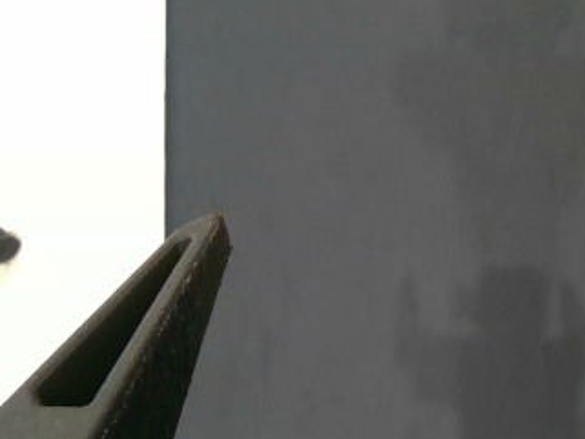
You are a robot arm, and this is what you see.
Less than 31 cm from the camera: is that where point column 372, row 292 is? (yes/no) no
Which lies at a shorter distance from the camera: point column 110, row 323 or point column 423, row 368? point column 110, row 323
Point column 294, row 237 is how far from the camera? 43.8 cm
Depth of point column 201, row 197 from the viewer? 46.6 cm
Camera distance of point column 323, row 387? 42.5 cm
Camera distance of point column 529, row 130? 38.2 cm
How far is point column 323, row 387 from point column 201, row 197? 16.8 cm
